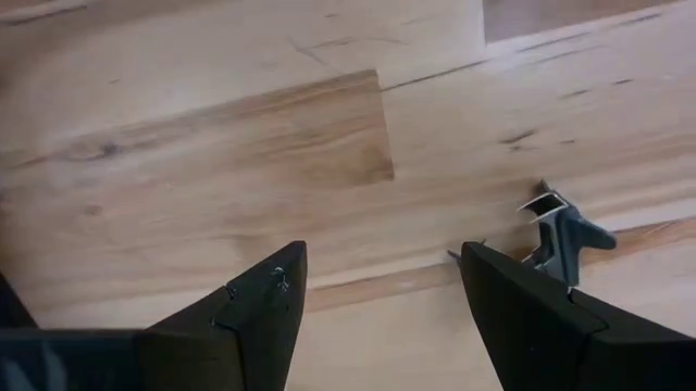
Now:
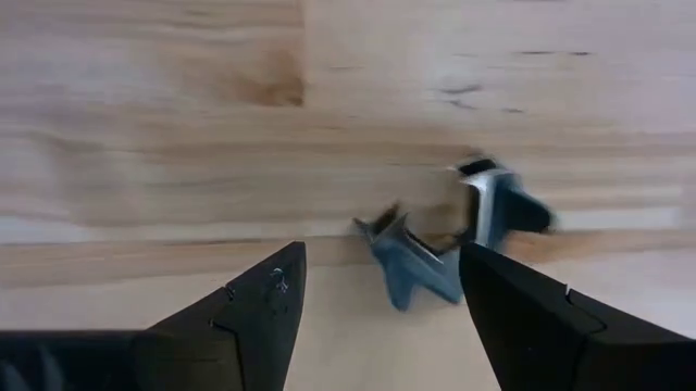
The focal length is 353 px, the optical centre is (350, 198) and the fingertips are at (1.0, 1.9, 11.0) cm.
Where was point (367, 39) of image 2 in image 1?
[433, 120]
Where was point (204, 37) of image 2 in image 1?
[319, 150]
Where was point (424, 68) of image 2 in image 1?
[484, 129]
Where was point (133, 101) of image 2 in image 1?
[280, 201]
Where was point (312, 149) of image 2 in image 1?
[407, 206]
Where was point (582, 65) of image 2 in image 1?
[624, 91]
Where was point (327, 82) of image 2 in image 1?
[409, 158]
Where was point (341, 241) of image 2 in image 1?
[441, 267]
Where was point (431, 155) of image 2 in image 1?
[503, 191]
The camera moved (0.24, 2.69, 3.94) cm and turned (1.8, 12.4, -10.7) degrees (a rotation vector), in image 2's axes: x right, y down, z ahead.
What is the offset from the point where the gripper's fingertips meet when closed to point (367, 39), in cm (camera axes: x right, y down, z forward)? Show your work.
Same point in image 1: (433, 120)
Lens distortion: small
With the camera's turn undone = (433, 120) rotated by (-1.8, -12.4, 10.7) degrees = (367, 143)
Disparity in y = 143 − 39 = 104 px
Pixels from centre = 143 − 198 = -55 px
Depth = (focal length × move down − pixels from centre × move ahead) ÷ disparity = (353 × 2.69 − (-55) × 3.94) ÷ 104 = (949.57 − (-216.7)) ÷ 104 = 1166.27 ÷ 104 = 11.2 cm
Right of the camera = (x − centre x) × depth ÷ focal length = (367 − 350) × 11.2 ÷ 353 = 0.5 cm
Down from the camera = (y − centre y) × depth ÷ focal length = (39 − 198) × 11.2 ÷ 353 = -5.0 cm
Offset = (right, down, depth) − fingertips = (0.5, -5.0, 11.2) − (1.0, 1.9, 11.0) = (-0.5, -6.9, 0.2) cm
If I closed now, would that point be between the fingertips? no
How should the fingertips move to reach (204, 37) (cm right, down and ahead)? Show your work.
Same point in image 1: (319, 150)
Lens distortion: small
With the camera's turn undone = (319, 150) rotated by (-1.8, -12.4, 10.7) degrees = (249, 147)
Disparity in y = 147 − 37 = 110 px
Pixels from centre = 147 − 198 = -51 px
Depth = (focal length × move down − pixels from centre × move ahead) ÷ disparity = (353 × 2.69 − (-51) × 3.94) ÷ 110 = (949.57 − (-200.94)) ÷ 110 = 1150.51 ÷ 110 = 10.5 cm
Right of the camera = (x − centre x) × depth ÷ focal length = (204 − 350) × 10.5 ÷ 353 = -4.3 cm
Down from the camera = (y − centre y) × depth ÷ focal length = (37 − 198) × 10.5 ÷ 353 = -4.8 cm
Offset = (right, down, depth) − fingertips = (-4.3, -4.8, 10.5) − (1.0, 1.9, 11.0) = (-5.3, -6.7, -0.5) cm
If I closed now, would that point be between the fingertips? no
